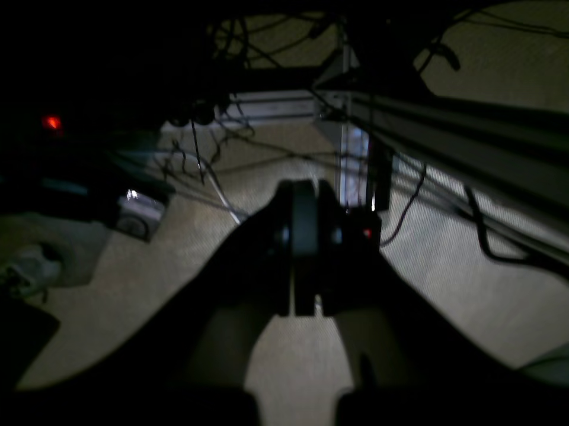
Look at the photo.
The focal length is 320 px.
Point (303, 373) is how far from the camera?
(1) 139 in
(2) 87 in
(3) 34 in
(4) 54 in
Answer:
(3) 34 in
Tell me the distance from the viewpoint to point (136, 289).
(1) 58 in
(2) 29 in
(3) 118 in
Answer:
(2) 29 in
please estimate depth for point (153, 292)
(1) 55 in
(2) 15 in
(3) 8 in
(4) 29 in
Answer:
(4) 29 in
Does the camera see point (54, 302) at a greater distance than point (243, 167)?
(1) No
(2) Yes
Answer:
(2) Yes
